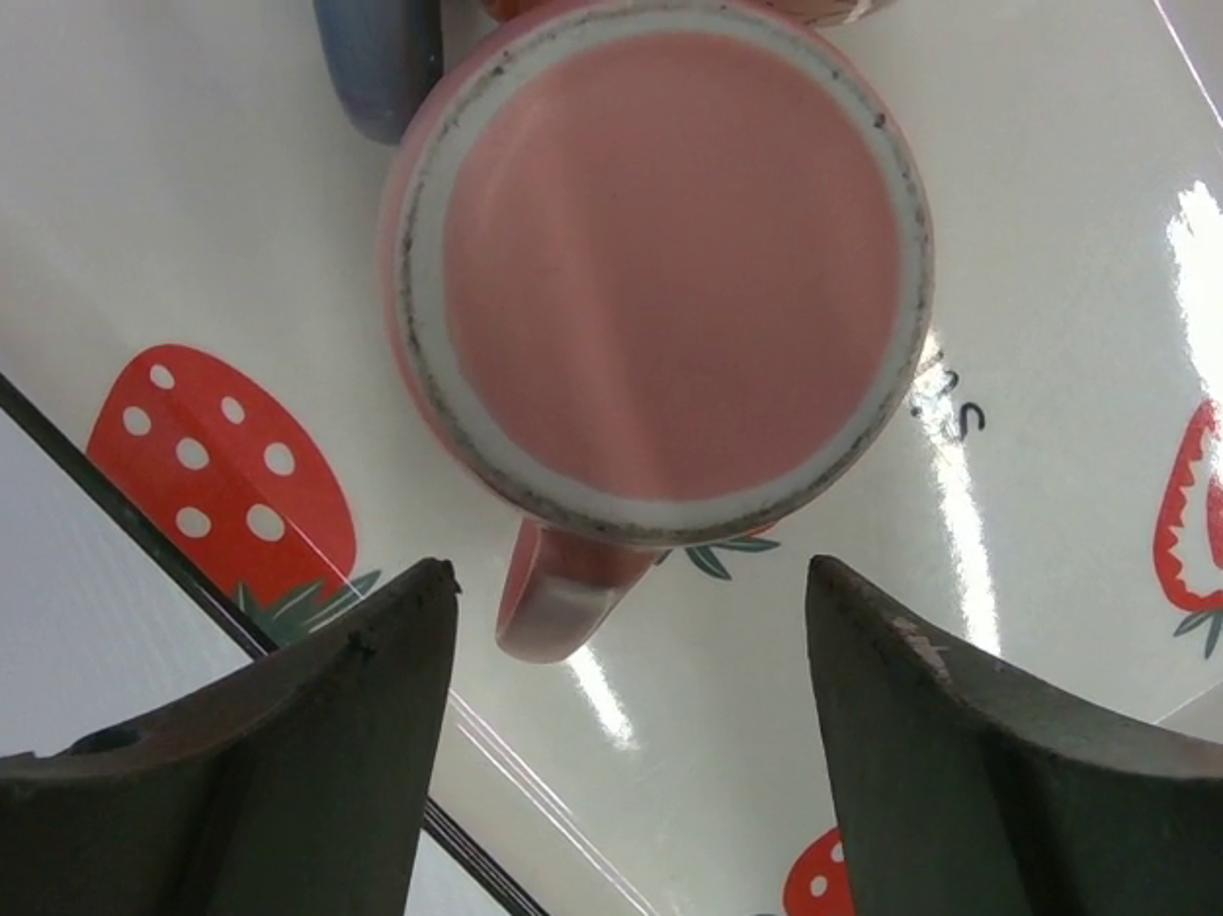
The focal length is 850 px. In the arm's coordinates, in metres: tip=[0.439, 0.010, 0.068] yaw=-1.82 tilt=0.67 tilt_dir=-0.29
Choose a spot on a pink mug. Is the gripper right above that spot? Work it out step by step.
Pink mug: at (657, 225)
Where the gripper would land: (622, 502)
Gap right in the picture ≈ 0.003 m
Gap up in the picture ≈ 0.057 m
Picture right, in the arm's axes = (cos(yaw), sin(yaw)) = (cos(-1.82), sin(-1.82)) = (-0.247, -0.969)
Picture up, in the arm's axes = (-sin(yaw), cos(yaw)) = (0.969, -0.247)
Move = gap right × picture right + gap up × picture up = 0.003 × (-0.247, -0.969) + 0.057 × (0.969, -0.247) = (0.054, -0.017) m
Goal = tip + move = (0.439, 0.010) + (0.054, -0.017) = (0.493, -0.007) m
Length of the move = √(0.054² + (-0.017)²) = 0.057 m
Lined up (within 0.02 m)? 0.057 ≥ 0.02, so no
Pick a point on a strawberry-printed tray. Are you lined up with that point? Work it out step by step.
Strawberry-printed tray: at (1145, 499)
Where the gripper would land: (622, 502)
Gap right in the picture ≈ 0.130 m
Gap up in the picture ≈ -0.002 m
Picture right, in the arm's axes = (cos(yaw), sin(yaw)) = (cos(-1.82), sin(-1.82)) = (-0.247, -0.969)
Picture up, in the arm's axes = (-sin(yaw), cos(yaw)) = (0.969, -0.247)
Move = gap right × picture right + gap up × picture up = 0.130 × (-0.247, -0.969) + (-0.002) × (0.969, -0.247) = (-0.034, -0.125) m
Goal = tip + move = (0.439, 0.010) + (-0.034, -0.125) = (0.405, -0.115) m
Length of the move = √((-0.034)² + (-0.125)²) = 0.130 m
Lined up (within 0.02 m)? 0.130 ≥ 0.02, so no
